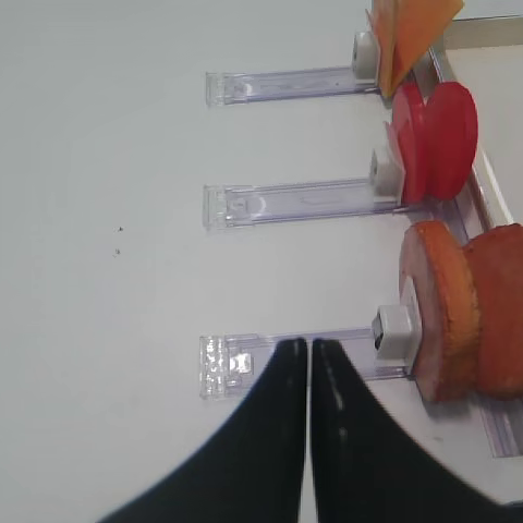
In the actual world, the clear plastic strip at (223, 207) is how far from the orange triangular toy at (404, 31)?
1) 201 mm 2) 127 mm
1)
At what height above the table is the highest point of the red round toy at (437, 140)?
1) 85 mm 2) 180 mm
1)
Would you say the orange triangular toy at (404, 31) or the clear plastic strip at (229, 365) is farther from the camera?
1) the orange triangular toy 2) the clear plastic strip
1)
